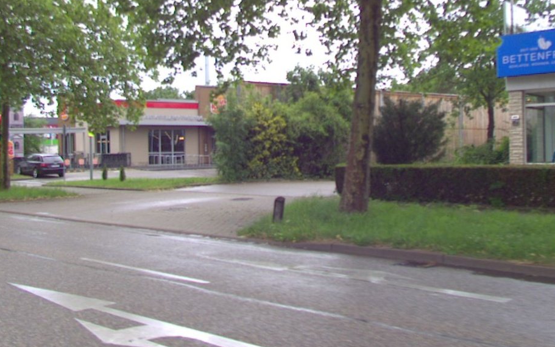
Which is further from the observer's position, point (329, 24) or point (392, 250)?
point (329, 24)

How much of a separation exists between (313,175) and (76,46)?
528 inches

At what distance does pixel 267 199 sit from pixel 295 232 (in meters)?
8.78

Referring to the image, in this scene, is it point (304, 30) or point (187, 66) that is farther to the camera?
point (304, 30)

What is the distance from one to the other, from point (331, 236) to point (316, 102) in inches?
766

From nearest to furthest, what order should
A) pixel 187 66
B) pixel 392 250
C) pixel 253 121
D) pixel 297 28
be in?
pixel 392 250
pixel 187 66
pixel 297 28
pixel 253 121

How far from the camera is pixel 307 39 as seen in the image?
15808mm

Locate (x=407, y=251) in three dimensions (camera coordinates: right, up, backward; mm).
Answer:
(1993, -1152, -9472)

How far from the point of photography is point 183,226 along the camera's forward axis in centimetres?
1402

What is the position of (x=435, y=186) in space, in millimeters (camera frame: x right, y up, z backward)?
(3990, -320, -15655)

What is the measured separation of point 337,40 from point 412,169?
14.6 feet

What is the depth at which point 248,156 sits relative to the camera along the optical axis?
90.7 feet

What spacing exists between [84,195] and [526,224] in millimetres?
18295

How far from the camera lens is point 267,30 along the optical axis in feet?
57.4

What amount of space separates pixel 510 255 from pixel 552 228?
1.95m

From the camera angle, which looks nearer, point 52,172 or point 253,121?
point 253,121

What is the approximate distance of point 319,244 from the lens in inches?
417

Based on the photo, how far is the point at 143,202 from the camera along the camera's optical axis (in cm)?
2041

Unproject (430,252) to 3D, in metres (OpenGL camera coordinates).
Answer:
(2.28, -1.15, -9.27)

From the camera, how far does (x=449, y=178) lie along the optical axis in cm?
1533

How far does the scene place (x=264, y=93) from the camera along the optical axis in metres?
31.4

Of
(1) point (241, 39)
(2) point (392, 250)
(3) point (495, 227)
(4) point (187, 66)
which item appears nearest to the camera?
(2) point (392, 250)

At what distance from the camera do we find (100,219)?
638 inches
